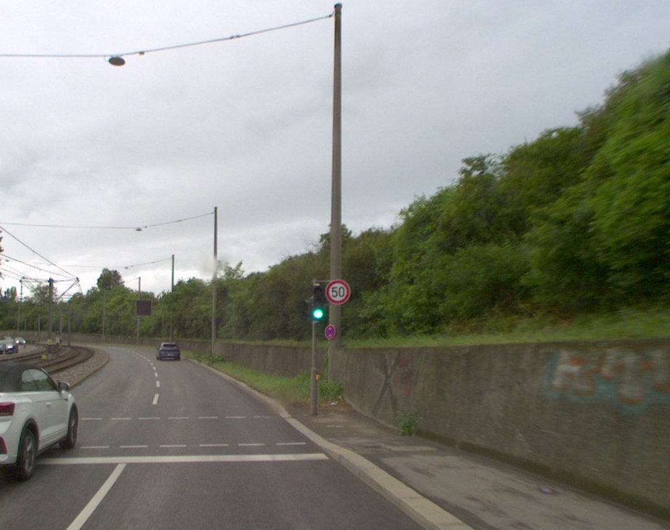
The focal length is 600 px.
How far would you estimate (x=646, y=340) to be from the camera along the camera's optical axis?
243 inches

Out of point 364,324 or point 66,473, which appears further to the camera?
point 364,324

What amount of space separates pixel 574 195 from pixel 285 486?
20.8 feet

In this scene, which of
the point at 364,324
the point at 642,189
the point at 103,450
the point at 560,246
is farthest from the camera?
the point at 364,324

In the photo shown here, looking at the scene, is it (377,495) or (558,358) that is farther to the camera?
(558,358)

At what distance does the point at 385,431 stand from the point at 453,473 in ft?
15.4

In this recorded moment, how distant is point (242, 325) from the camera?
132 feet

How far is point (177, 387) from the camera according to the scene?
22.3m

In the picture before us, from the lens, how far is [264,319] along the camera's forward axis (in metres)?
28.7

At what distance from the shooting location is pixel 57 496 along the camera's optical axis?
6.03 meters

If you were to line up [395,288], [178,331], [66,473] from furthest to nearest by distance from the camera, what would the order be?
1. [178,331]
2. [395,288]
3. [66,473]

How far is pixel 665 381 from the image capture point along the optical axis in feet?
19.2

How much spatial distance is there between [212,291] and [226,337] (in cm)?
438

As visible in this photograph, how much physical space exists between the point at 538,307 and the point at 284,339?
1561 centimetres

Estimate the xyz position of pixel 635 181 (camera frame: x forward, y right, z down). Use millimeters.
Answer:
(8338, 3512, -904)

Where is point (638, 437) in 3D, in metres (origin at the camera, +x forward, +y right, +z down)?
(5.99, 2.74, 1.62)

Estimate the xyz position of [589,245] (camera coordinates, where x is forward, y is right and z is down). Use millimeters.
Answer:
(9627, 3533, -191)

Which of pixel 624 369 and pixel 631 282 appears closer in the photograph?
pixel 624 369

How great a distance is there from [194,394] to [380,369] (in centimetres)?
802

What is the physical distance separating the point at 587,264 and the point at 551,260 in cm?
54

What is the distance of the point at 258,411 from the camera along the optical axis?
1524 centimetres

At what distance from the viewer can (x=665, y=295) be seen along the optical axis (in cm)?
883

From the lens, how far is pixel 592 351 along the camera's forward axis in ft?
22.6
